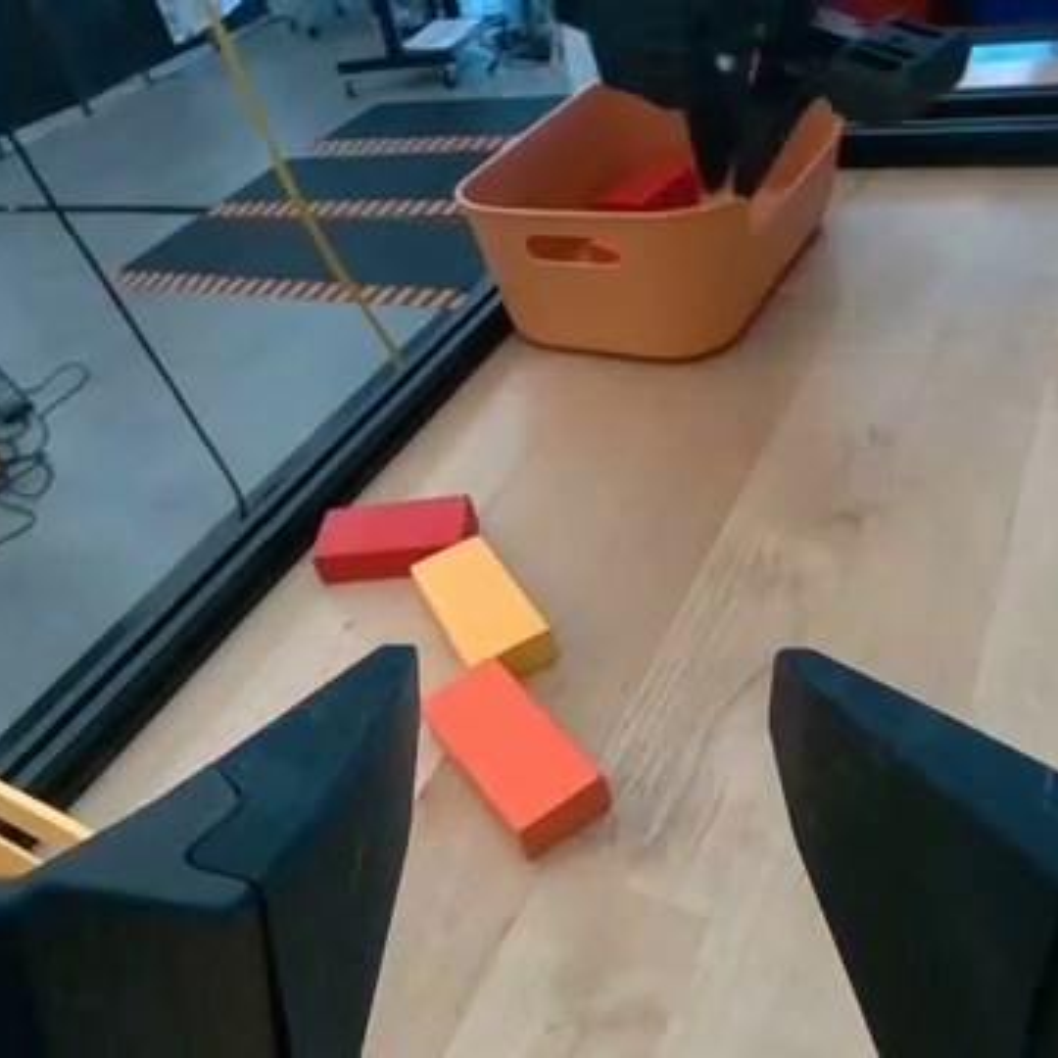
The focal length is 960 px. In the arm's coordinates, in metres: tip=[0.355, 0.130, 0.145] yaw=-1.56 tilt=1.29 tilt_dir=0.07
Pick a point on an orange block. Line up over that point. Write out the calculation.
Orange block: pixel (539, 780)
Where the gripper would land: below the image
Error right in the image: about -0.029 m
Error up in the image: about 0.097 m
Image right, in the arm's axes = (cos(yaw), sin(yaw)) = (cos(-1.56), sin(-1.56)) = (0.011, -1.000)
Image up, in the arm's axes = (-sin(yaw), cos(yaw)) = (1.000, 0.011)
Move = error right * image right + error up * image up = -0.029 * (0.011, -1.000) + 0.097 * (1.000, 0.011) = (0.097, 0.030) m
Goal = tip + move = (0.355, 0.130) + (0.097, 0.030) = (0.452, 0.160) m
Distance to move = sqrt(0.097^2 + 0.030^2) = 0.102 m
Lined up before the move (within 0.02 m)? 0.102 >= 0.02, so no
